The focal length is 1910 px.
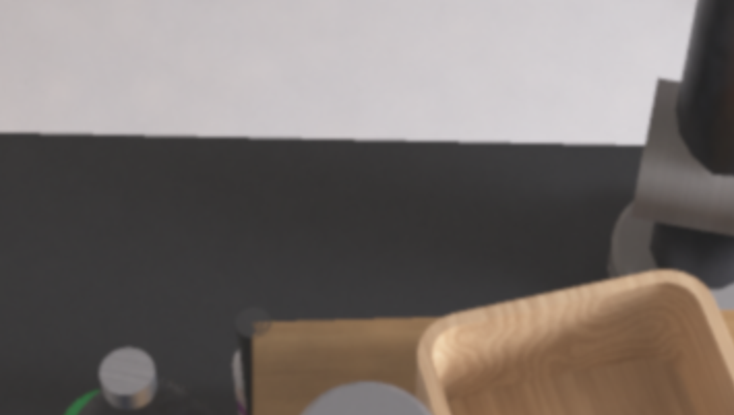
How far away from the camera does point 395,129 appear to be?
241.1 cm

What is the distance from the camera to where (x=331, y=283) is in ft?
4.761

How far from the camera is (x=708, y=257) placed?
136.8cm

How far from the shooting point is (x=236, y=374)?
1.311m

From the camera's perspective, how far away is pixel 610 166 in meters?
1.516

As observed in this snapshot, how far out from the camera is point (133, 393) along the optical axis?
1034 millimetres

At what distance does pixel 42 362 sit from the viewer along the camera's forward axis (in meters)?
1.411

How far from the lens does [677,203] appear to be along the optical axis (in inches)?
51.57
